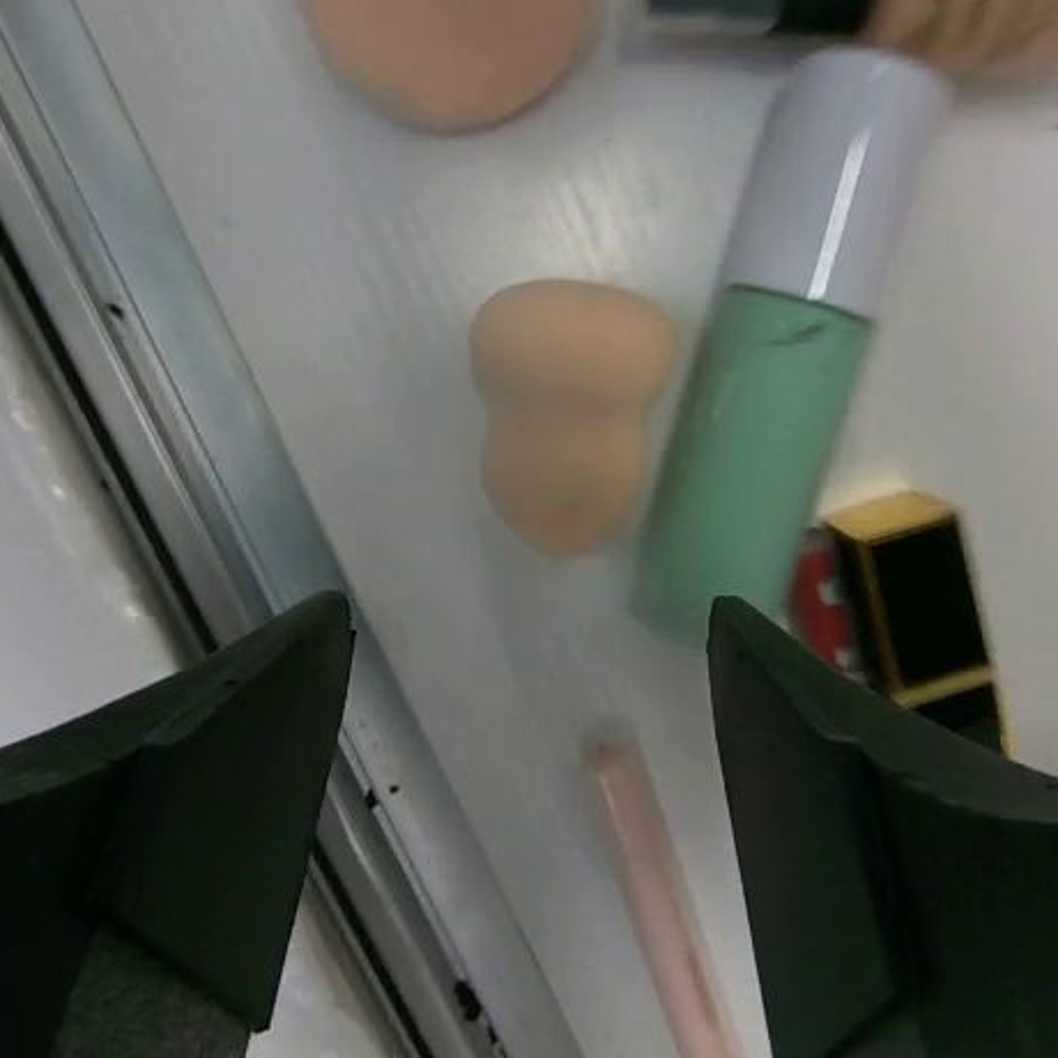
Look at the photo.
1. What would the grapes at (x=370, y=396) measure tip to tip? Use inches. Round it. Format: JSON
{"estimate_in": null}
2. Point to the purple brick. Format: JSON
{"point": null}
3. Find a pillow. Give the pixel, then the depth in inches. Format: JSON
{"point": null, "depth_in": null}
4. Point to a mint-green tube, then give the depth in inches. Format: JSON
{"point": [783, 394], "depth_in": 7}
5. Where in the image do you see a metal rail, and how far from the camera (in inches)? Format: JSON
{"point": [152, 415], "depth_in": 8}
